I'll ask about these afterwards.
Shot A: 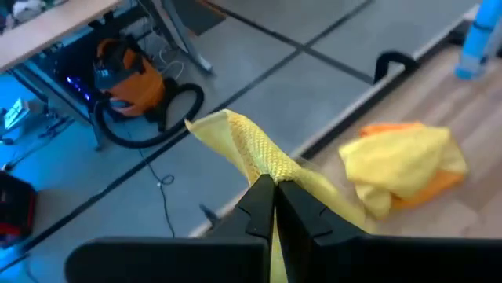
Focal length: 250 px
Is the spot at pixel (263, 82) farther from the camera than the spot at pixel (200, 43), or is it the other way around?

Measured from the camera, the farther of the spot at pixel (263, 82) and the spot at pixel (200, 43) is the spot at pixel (200, 43).

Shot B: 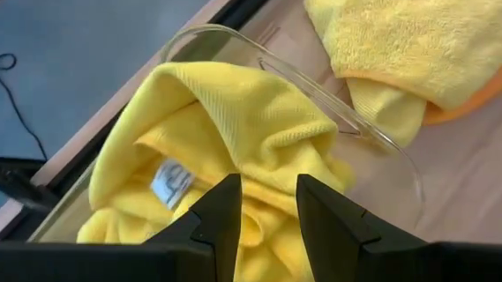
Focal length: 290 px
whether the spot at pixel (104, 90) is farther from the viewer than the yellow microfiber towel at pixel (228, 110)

yep

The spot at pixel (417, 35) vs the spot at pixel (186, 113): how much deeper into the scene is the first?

The camera's distance to the spot at pixel (417, 35) is greater than its distance to the spot at pixel (186, 113) by 4 cm.

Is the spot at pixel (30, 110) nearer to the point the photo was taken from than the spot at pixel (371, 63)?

nope

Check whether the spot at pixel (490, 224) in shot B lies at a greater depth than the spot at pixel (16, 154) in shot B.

nope

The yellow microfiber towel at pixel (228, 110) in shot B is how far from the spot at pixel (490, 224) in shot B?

The straight-line distance between the spot at pixel (490, 224) in shot B and the yellow microfiber towel at pixel (228, 110) in shot B is 25 cm.

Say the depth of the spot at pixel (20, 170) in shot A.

From the look of it, the spot at pixel (20, 170) in shot A is 247 cm from the camera.

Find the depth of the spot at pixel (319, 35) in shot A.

The z-distance from the camera to the spot at pixel (319, 35) in shot A is 236 cm.

